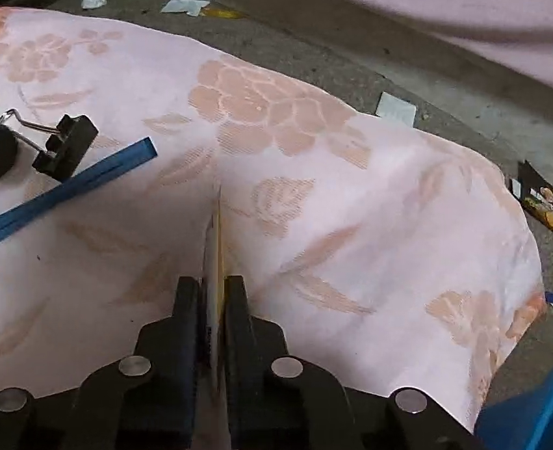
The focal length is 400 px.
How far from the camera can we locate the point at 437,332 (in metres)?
0.11

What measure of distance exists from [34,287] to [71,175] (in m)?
0.04

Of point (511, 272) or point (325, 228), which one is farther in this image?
point (511, 272)

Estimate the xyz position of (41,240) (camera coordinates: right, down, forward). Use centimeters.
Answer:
(-7.7, 0.7, 11.6)

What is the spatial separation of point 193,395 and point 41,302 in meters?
0.06

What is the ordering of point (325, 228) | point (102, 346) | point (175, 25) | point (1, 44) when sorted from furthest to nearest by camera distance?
1. point (175, 25)
2. point (1, 44)
3. point (325, 228)
4. point (102, 346)

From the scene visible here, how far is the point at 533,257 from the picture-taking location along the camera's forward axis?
0.18 meters

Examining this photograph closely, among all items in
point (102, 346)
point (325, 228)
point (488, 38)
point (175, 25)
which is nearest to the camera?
point (102, 346)

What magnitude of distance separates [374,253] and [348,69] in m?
0.95

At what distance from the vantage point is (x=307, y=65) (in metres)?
0.95

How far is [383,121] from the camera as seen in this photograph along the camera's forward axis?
0.15 m

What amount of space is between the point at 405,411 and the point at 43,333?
99 millimetres

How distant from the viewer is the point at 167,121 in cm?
14.2

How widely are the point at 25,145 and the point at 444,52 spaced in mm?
944

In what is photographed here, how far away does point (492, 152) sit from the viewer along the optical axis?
917 millimetres

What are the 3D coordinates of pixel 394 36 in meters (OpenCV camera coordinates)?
(0.307, -0.447, 0.873)

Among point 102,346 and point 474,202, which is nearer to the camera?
point 102,346

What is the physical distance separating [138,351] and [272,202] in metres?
0.07

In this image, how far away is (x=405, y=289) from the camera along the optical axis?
0.12 m

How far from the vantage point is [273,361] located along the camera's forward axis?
86mm

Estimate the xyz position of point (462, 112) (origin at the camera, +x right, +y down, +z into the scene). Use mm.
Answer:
(492, -273, 923)

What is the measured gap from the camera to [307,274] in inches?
4.75

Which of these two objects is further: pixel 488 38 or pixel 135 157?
pixel 488 38
